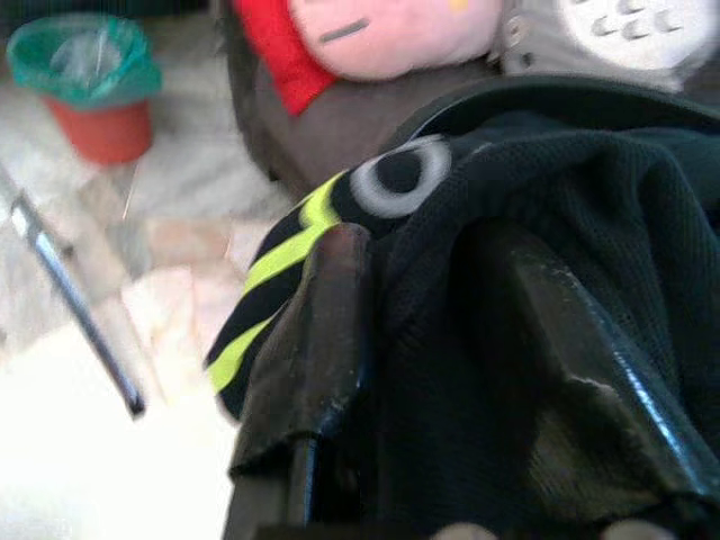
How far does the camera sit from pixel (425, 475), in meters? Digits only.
0.081

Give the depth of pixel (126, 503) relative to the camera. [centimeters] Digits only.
70.5

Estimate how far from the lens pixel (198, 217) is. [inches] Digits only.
43.9

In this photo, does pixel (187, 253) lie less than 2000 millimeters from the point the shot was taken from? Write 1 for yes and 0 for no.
1

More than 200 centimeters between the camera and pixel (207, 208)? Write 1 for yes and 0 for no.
0

